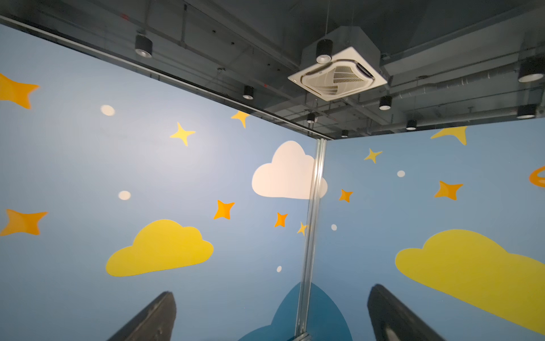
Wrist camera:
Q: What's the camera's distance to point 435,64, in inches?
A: 77.7 inches
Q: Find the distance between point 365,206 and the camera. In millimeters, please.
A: 670 millimeters
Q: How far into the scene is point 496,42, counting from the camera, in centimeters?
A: 165.0 centimeters
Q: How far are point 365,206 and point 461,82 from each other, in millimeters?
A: 2518 millimeters
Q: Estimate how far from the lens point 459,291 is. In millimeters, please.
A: 485 millimeters
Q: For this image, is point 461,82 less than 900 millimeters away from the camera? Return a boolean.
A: false
